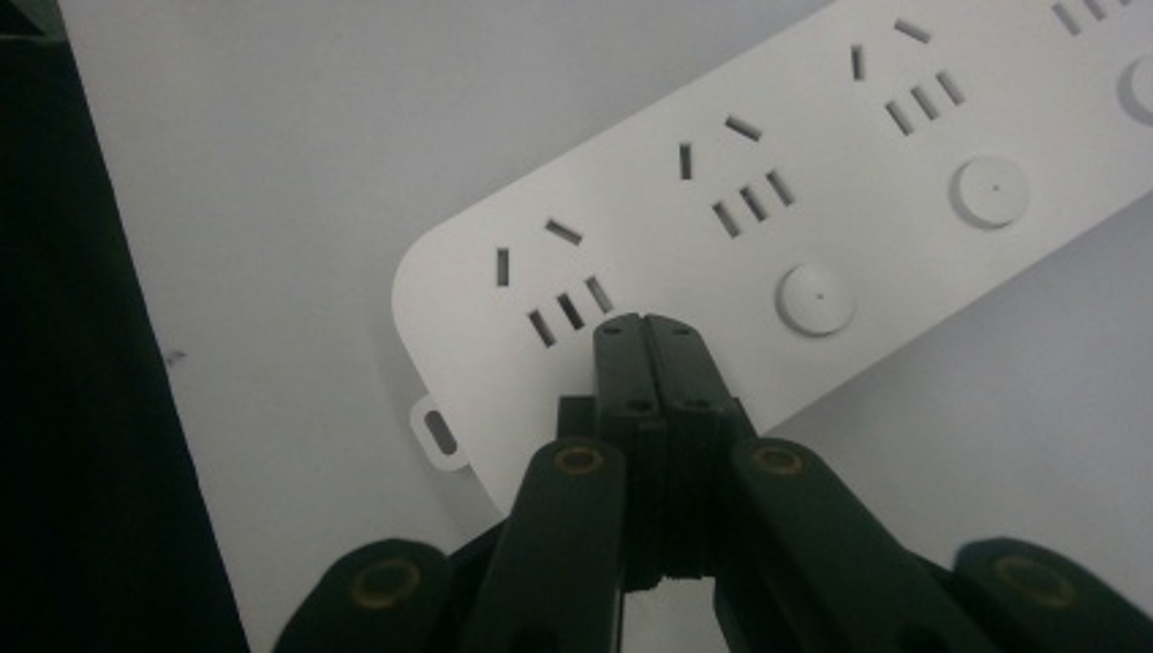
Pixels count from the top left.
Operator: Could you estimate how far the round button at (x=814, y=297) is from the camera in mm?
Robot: Around 113mm.
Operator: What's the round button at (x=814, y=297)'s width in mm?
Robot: Around 14mm.
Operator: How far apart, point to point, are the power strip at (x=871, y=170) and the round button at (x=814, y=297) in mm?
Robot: Around 30mm.
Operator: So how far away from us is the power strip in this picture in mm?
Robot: Around 118mm.
